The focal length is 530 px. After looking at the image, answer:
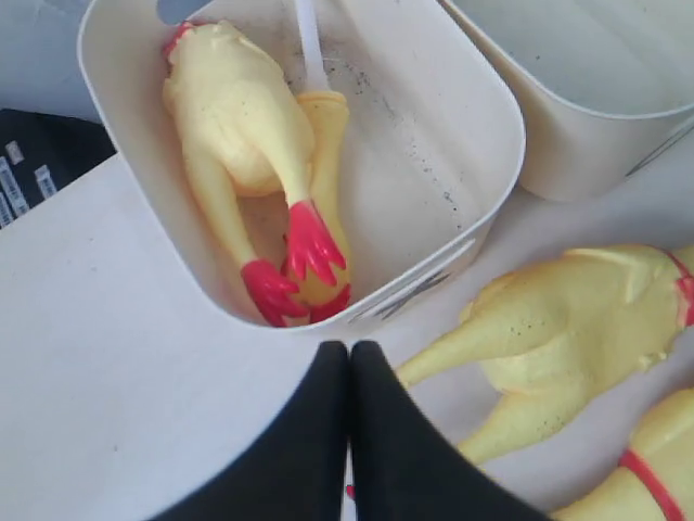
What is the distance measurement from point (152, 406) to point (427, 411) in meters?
0.196

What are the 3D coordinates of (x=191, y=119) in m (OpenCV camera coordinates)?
(-0.096, -0.073, 0.335)

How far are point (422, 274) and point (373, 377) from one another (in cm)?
15.8

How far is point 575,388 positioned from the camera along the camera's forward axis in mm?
292

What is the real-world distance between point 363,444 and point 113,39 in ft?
1.059

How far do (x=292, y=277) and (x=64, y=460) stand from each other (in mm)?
253

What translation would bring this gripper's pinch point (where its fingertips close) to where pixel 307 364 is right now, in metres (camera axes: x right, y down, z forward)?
(-0.029, 0.058, 0.258)

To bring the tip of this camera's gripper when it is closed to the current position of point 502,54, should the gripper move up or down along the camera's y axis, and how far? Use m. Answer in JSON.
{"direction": "up", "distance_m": 0.119}

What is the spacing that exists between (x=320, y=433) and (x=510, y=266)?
12.45 inches

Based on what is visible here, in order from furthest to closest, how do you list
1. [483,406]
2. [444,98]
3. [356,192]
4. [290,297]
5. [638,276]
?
[356,192] > [483,406] > [444,98] > [638,276] > [290,297]

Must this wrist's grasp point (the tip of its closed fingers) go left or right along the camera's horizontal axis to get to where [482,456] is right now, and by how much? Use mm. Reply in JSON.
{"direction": "right", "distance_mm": 72}

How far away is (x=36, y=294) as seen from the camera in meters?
0.432

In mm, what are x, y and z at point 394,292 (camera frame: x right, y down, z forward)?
(23, 27, 254)

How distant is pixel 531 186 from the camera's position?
14.52 inches

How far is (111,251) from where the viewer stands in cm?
43.2

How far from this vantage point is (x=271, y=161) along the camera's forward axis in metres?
0.288

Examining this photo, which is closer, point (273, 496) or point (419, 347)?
point (273, 496)

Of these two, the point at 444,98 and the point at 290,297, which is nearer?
the point at 290,297

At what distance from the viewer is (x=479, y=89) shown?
0.270m

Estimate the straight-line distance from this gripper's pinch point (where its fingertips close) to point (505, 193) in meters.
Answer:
0.145

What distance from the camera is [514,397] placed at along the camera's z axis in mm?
296

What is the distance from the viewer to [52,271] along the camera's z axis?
43.5 centimetres

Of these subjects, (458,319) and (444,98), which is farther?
(458,319)

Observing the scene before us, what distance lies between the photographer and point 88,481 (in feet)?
1.243

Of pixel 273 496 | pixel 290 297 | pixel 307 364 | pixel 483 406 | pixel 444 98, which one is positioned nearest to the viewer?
pixel 273 496

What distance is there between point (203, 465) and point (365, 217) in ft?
0.680

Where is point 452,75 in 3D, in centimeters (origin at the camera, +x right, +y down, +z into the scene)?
(5.8, -8.8, 29.3)
